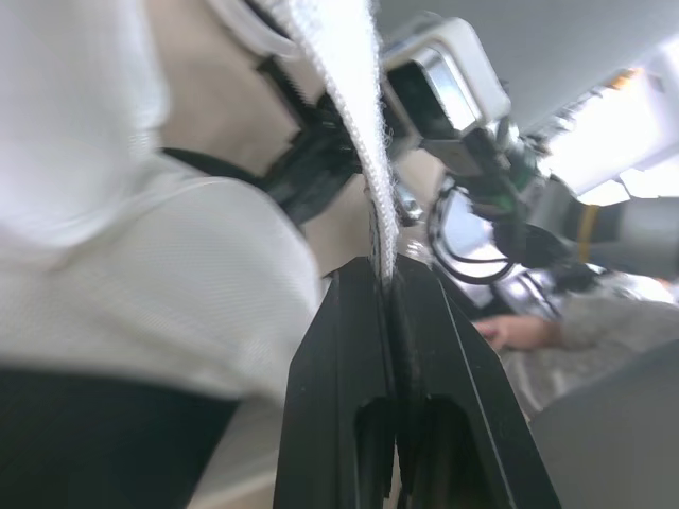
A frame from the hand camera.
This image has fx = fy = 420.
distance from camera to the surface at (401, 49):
19 cm
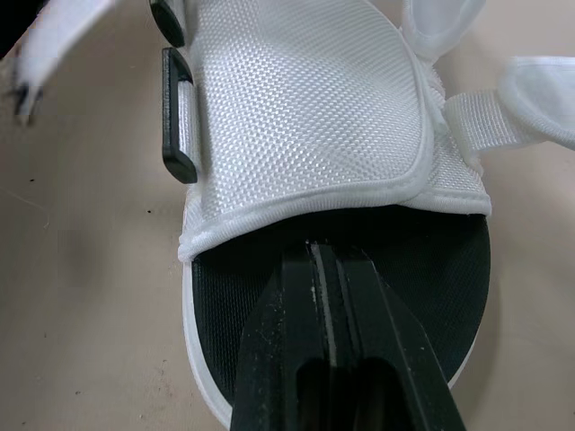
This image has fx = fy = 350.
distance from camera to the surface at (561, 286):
13 cm
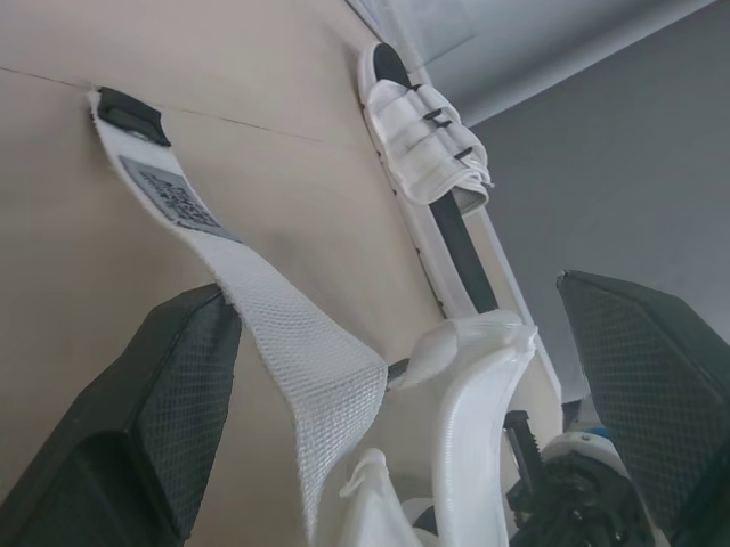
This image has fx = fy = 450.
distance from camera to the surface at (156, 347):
7 cm
